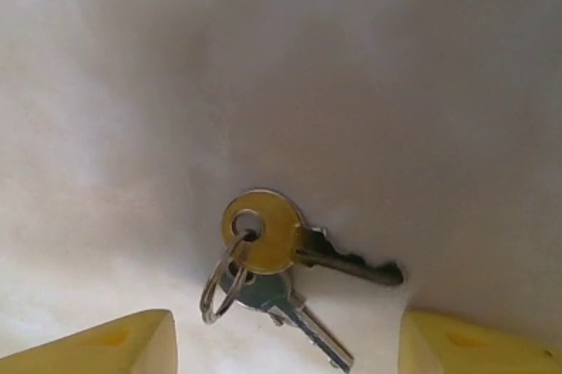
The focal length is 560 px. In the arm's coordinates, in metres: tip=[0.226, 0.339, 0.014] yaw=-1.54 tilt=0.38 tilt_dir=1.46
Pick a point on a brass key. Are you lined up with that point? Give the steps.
Brass key: pixel (263, 231)
Going straight down, the gripper lands at: (298, 317)
Gap right in the image ~ -0.005 m
Gap up in the image ~ 0.017 m
Image right, in the arm's axes = (cos(yaw), sin(yaw)) = (cos(-1.54), sin(-1.54)) = (0.031, -1.000)
Image up, in the arm's axes = (-sin(yaw), cos(yaw)) = (1.000, 0.031)
Move = gap right * image right + gap up * image up = -0.005 * (0.031, -1.000) + 0.017 * (1.000, 0.031) = (0.017, 0.006) m
Target = tip + move = (0.226, 0.339) + (0.017, 0.006) = (0.243, 0.345) m
Length of the move = sqrt(0.017**2 + 0.006**2) = 0.018 m
Lined up (within 0.02 m)? 0.018 < 0.02, so yes
